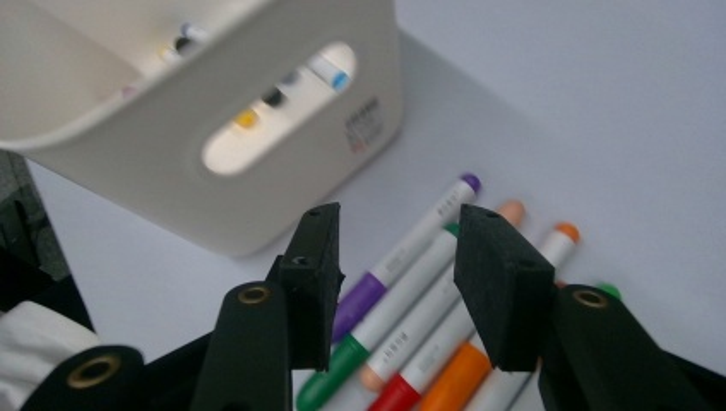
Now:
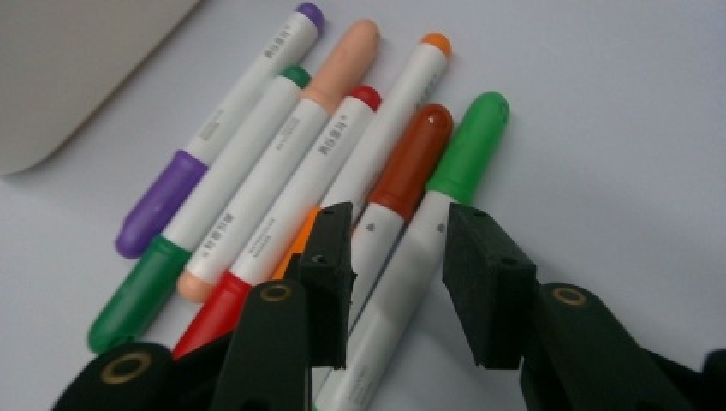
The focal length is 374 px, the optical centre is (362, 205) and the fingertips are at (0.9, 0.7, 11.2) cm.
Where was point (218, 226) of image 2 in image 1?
[395, 340]
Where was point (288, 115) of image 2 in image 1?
[449, 263]
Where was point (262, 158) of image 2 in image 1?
[428, 293]
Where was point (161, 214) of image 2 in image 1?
[351, 319]
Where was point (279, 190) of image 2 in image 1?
[439, 322]
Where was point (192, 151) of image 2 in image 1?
[377, 275]
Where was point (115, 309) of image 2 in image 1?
[315, 383]
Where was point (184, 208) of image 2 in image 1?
[367, 317]
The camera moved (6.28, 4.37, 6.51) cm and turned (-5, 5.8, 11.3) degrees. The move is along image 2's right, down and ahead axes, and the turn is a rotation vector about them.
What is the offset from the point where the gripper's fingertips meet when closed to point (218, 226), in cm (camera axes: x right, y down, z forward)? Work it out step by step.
In image 1: (395, 340)
Lens distortion: small
Without the rotation = (395, 340) rotated by (5, -5.8, -11.3) degrees = (379, 298)
Disparity in x = 379 − 218 = 161 px
Pixels from centre = 379 − 362 = 17 px
Depth = (focal length × move right − pixels from centre × move ahead) / disparity = (374 × 6.28 − 17 × 6.51) / 161 = (2348.72 − 110.67) / 161 = 2238.05 / 161 = 13.9 cm
Right of the camera = (x − centre x) × depth / focal length = (218 − 362) × 13.9 / 374 = -5.4 cm
Down from the camera = (y − centre y) × depth / focal length = (226 − 205) × 13.9 / 374 = 0.8 cm
From the fingertips = (right, down, depth) − fingertips = (-5.4, 0.8, 13.9) − (0.9, 0.7, 11.2) = (-6.3, 0.1, 2.7) cm
Between the fingers? no
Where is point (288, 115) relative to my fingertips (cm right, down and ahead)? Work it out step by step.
In image 1: (449, 263)
Lens distortion: small
Without the rotation = (449, 263) rotated by (5, -5.8, -11.3) degrees = (416, 215)
Disparity in x = 416 − 288 = 128 px
Pixels from centre = 416 − 362 = 54 px
Depth = (focal length × move right − pixels from centre × move ahead) / disparity = (374 × 6.28 − 54 × 6.51) / 128 = (2348.72 − 351.54) / 128 = 1997.18 / 128 = 15.6 cm
Right of the camera = (x − centre x) × depth / focal length = (288 − 362) × 15.6 / 374 = -3.1 cm
Down from the camera = (y − centre y) × depth / focal length = (115 − 205) × 15.6 / 374 = -3.8 cm
From the fingertips = (right, down, depth) − fingertips = (-3.1, -3.8, 15.6) − (0.9, 0.7, 11.2) = (-4.0, -4.5, 4.4) cm
Between the fingers? no
